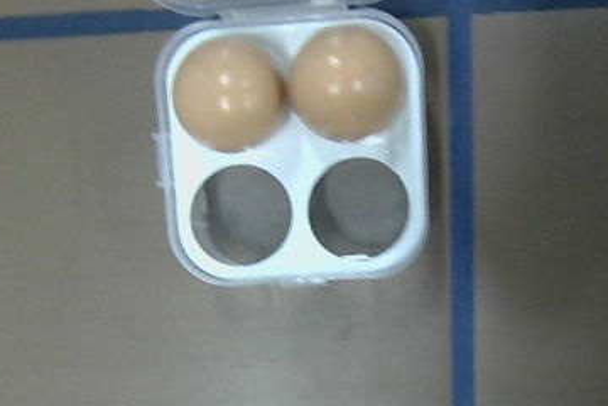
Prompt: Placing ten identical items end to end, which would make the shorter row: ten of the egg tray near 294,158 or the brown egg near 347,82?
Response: The brown egg

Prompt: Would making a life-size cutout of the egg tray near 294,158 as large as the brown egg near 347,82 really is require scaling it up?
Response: No

